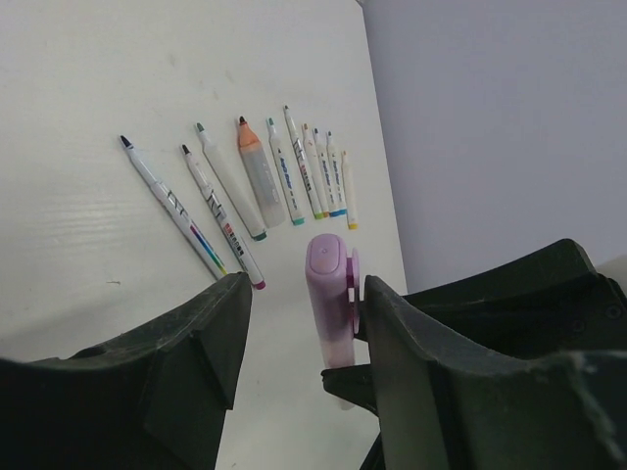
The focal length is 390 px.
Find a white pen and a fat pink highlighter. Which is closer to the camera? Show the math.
White pen: pixel (240, 250), depth ≈ 31.5 cm
Fat pink highlighter: pixel (331, 273), depth ≈ 12.8 cm
Comparison: 12.8 < 31.5
Answer: fat pink highlighter
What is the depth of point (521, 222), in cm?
68.5
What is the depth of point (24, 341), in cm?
17.8
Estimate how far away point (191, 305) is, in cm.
10.6
